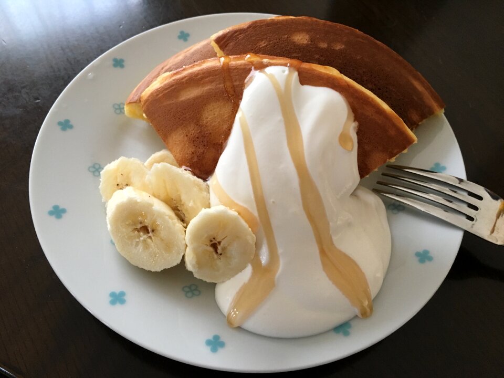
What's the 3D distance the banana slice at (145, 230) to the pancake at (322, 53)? Somewhere around 0.135 m.
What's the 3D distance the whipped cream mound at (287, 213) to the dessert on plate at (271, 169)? Somewhere around 0.023 m.
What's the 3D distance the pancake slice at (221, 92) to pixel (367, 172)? Somewhere around 0.089 m.
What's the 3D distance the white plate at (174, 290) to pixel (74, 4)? Somewhere around 0.240 m.
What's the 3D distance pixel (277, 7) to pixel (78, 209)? Somewhere around 0.207 m.
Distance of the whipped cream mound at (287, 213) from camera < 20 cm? No
